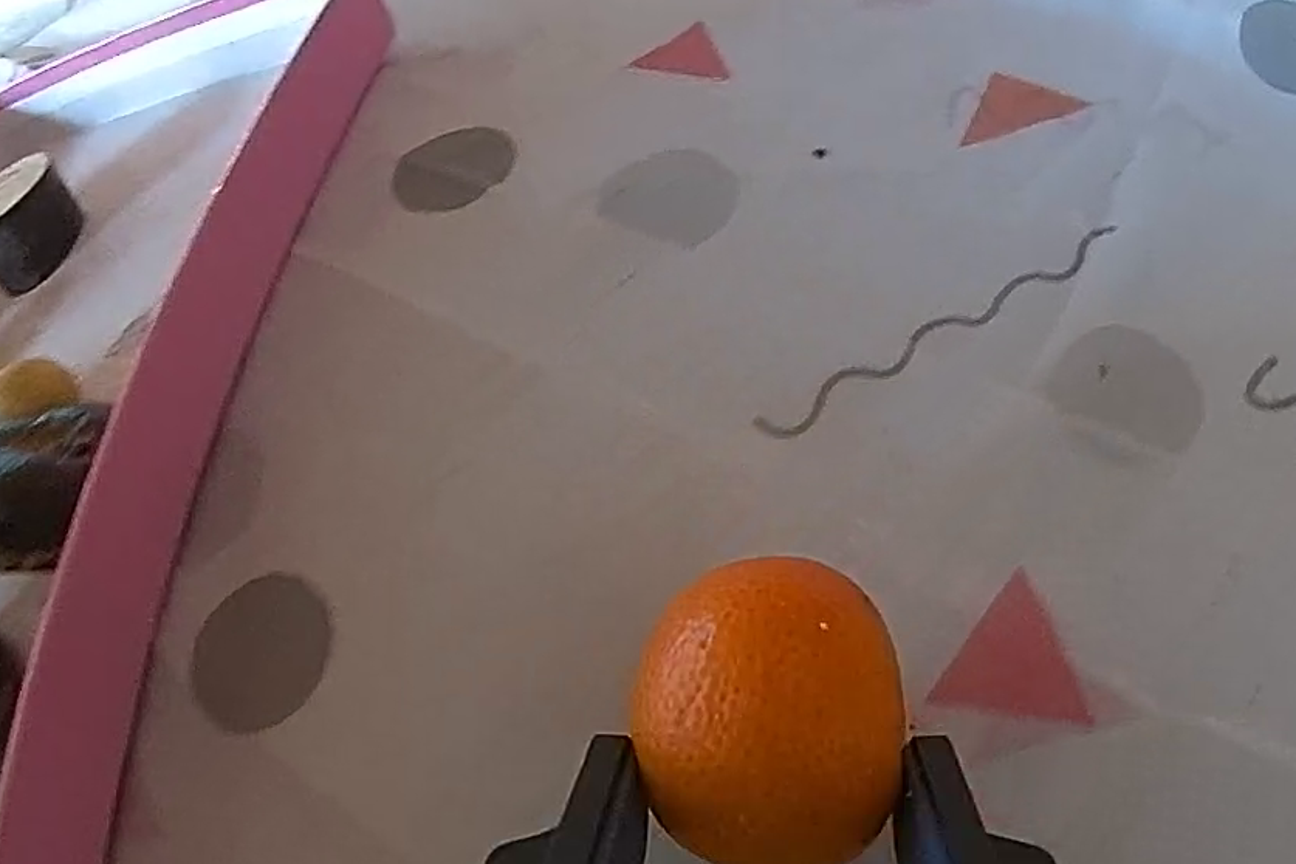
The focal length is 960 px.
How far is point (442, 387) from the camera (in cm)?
18.1
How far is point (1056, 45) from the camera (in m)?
0.216
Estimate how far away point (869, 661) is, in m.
0.108
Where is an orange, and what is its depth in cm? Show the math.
Pixel: (767, 688)
Opposite edges: (630, 718), (905, 718)
Size in pixels = 905 − 630 = 275 px
Physical size ≈ 3.2 cm
Distance = focal length × physical size / size in pixels = 960 × 3.2 / 275 = 11.2 cm
